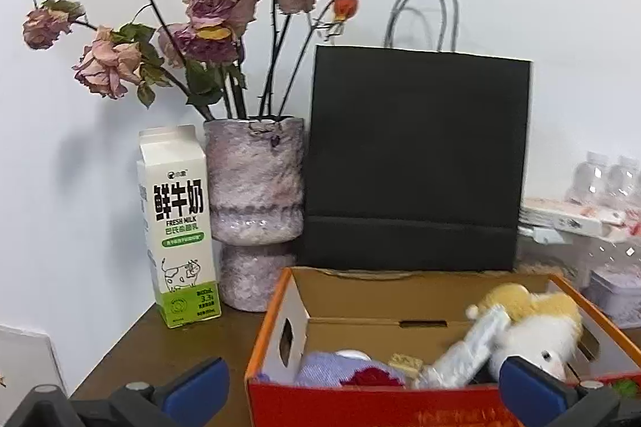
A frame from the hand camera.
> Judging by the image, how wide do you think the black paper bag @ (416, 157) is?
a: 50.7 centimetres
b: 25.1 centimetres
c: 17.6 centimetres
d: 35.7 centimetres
b
